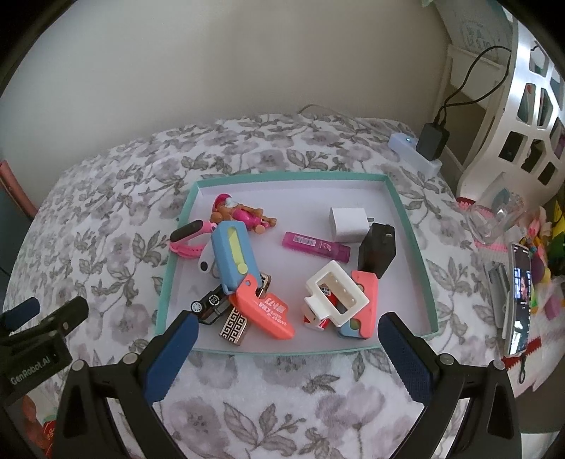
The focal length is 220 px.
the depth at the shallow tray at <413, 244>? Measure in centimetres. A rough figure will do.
~23 centimetres
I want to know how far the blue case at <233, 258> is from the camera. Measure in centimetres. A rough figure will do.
~19 centimetres
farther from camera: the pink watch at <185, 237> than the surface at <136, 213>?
nope
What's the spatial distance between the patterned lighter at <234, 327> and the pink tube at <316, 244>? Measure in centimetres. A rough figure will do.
~13 centimetres
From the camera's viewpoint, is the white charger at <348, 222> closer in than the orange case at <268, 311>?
nope
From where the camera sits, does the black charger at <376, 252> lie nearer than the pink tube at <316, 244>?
yep
